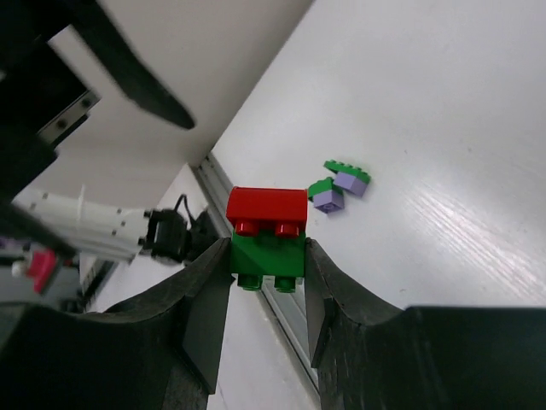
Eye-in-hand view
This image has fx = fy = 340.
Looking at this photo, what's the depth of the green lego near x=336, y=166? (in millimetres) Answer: Roughly 474 mm.
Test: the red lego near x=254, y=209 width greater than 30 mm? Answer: No.
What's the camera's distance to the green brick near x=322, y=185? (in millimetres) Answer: Roughly 481 mm.
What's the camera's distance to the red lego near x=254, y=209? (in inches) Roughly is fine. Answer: Roughly 5 in.
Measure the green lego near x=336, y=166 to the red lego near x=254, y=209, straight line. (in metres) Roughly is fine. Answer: Roughly 0.36 m.
